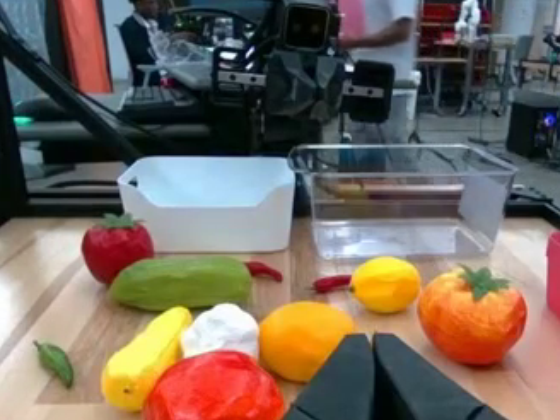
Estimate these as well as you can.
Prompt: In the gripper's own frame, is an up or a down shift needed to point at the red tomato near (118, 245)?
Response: down

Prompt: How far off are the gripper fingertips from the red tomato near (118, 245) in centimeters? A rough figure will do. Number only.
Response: 44

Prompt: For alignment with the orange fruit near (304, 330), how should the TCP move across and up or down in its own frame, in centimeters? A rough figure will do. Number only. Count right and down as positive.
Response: -2, 12

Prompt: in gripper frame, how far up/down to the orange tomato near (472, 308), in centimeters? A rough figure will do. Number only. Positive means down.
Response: 11

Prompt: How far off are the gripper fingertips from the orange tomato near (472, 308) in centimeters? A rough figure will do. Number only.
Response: 31

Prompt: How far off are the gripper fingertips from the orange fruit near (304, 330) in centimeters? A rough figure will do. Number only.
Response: 28

